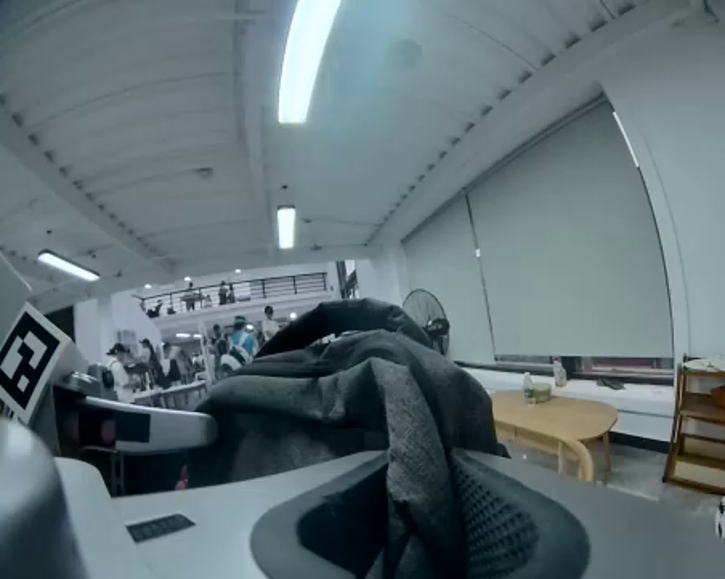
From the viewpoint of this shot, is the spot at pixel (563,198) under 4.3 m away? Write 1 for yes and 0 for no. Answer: 1
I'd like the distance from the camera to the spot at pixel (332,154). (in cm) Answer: Depth: 292.8 cm.
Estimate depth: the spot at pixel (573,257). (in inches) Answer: The camera is 68.6 in from the spot at pixel (573,257).
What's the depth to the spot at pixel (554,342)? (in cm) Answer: Roughly 193.0 cm.
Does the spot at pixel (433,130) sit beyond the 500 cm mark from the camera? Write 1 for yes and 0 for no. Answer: 0
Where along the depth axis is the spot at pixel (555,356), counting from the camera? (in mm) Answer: 1915 mm or so.
